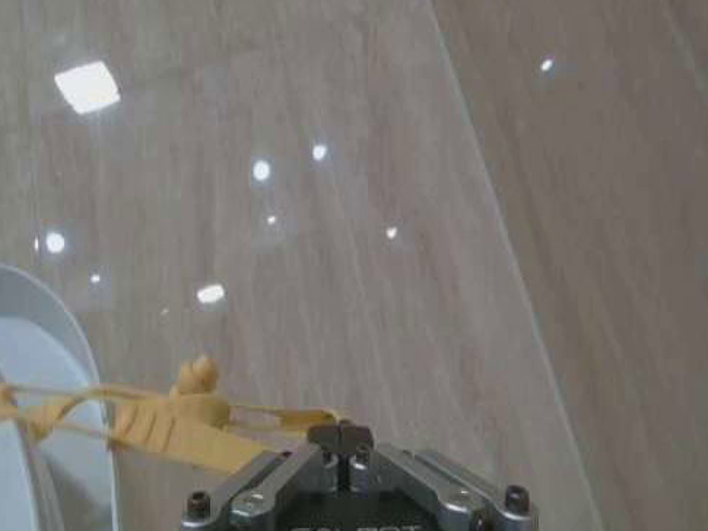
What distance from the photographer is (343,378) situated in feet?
1.536

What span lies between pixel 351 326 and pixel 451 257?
0.117 meters

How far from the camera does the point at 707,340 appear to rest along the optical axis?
0.277 meters

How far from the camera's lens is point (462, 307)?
1.586 feet

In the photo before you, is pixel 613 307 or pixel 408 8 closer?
pixel 613 307

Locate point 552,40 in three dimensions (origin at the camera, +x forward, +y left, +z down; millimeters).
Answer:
(373, -148, -127)

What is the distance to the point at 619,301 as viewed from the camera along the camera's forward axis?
0.346 metres

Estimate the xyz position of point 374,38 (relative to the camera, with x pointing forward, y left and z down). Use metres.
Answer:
(0.574, -0.022, -0.200)

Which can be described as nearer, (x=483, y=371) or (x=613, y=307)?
(x=613, y=307)

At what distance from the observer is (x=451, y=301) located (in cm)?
48.6

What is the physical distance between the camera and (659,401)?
0.323 metres

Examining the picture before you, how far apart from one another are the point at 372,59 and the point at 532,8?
214 millimetres

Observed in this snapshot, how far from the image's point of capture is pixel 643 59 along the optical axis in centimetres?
29.0

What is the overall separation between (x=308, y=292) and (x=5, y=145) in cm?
38.9

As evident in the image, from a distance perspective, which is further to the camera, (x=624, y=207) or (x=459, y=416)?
(x=459, y=416)

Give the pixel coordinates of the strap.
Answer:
(168, 420)

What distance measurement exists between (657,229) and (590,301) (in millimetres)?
89

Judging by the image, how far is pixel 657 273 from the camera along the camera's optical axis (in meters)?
0.306
